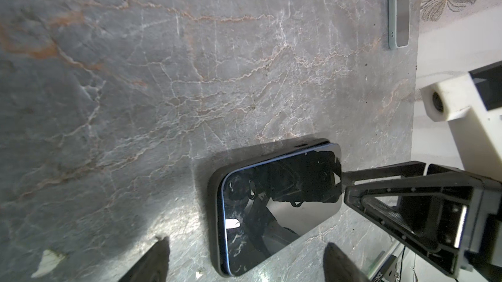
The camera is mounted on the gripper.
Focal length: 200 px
Aiming the tool tip at the black phone case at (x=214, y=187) without moving forward requires 20 mm to the left and 4 mm up.
